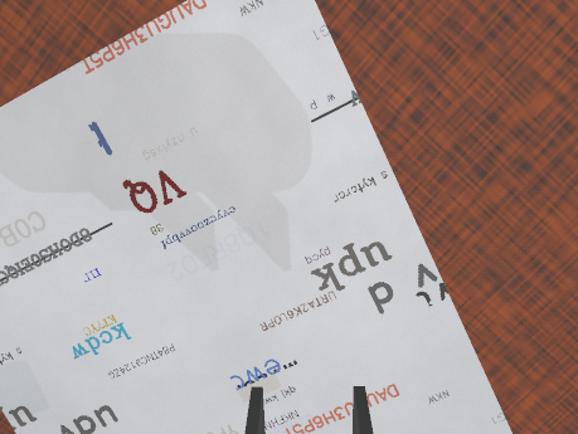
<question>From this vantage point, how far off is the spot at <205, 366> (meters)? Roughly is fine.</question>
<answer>approximately 0.23 meters</answer>
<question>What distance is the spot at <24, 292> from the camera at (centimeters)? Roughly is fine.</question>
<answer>approximately 23 centimeters</answer>
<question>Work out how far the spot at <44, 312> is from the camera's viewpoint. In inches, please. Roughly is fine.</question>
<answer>approximately 9 inches</answer>
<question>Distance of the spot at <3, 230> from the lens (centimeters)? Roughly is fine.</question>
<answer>approximately 22 centimeters</answer>
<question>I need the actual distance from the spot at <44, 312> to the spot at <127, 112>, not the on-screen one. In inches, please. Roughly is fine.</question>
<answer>approximately 4 inches</answer>
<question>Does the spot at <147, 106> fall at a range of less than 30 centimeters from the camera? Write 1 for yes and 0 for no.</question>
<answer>1</answer>
